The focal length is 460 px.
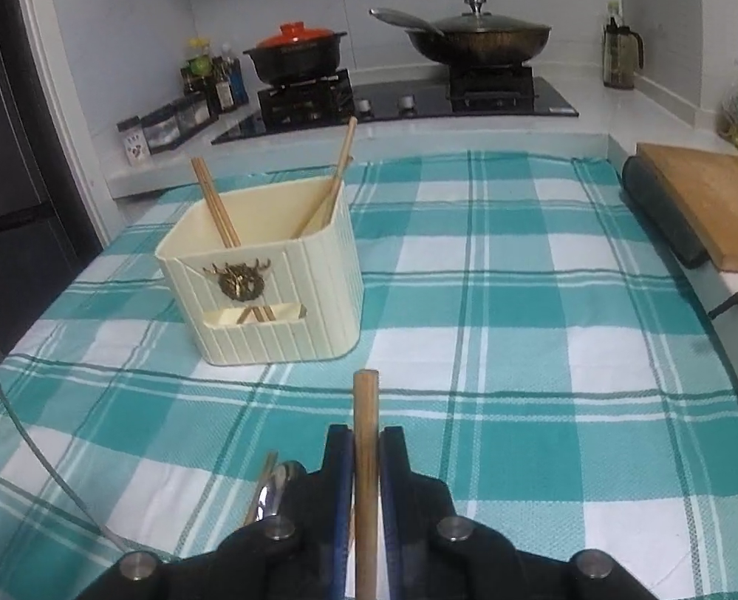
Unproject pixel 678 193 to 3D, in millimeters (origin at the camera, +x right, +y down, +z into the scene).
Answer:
(340, -120, 405)

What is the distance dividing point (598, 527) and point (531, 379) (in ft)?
0.448

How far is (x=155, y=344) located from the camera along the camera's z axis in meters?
0.453

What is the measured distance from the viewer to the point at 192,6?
3.631ft

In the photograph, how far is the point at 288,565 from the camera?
0.068m

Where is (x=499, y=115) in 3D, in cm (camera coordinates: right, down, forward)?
(23.9, -34.0, 76.2)

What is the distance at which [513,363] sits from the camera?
0.360 m

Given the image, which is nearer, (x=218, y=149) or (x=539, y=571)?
(x=539, y=571)

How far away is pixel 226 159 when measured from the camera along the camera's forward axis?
2.643ft

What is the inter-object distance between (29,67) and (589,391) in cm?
107.9

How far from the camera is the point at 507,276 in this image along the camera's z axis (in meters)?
0.459

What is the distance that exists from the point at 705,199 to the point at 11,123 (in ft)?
4.194

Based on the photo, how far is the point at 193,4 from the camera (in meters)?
1.102

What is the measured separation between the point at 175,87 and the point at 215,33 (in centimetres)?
24.2

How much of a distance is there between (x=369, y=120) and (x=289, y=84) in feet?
0.913

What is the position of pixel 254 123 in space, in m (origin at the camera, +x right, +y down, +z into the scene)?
(-0.259, -0.405, 0.958)

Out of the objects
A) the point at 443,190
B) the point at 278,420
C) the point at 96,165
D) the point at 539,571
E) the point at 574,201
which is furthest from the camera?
the point at 96,165

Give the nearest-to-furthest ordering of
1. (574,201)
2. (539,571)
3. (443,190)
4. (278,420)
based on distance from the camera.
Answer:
1. (539,571)
2. (278,420)
3. (574,201)
4. (443,190)

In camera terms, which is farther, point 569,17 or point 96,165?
point 569,17

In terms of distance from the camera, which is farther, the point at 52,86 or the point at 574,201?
the point at 52,86

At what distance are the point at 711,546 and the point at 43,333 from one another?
74.8 centimetres

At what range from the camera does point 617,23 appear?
86.7cm

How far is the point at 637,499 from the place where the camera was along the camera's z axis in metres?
0.241
